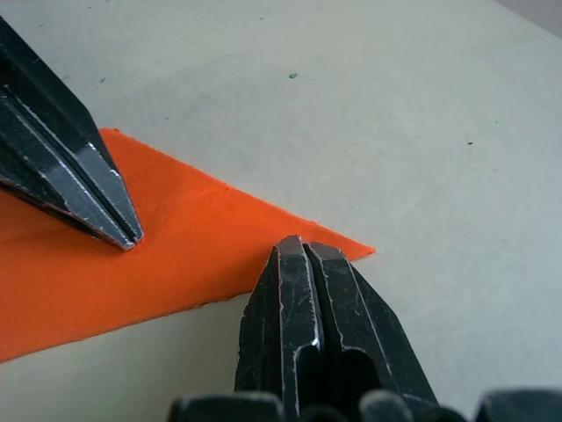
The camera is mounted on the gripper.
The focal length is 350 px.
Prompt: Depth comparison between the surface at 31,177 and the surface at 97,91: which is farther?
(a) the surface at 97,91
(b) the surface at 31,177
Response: a

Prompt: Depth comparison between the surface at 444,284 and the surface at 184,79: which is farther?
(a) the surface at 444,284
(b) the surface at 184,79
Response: b

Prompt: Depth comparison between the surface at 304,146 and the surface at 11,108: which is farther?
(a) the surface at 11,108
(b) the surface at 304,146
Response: b

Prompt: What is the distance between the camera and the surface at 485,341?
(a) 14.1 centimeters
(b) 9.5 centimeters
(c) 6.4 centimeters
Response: b

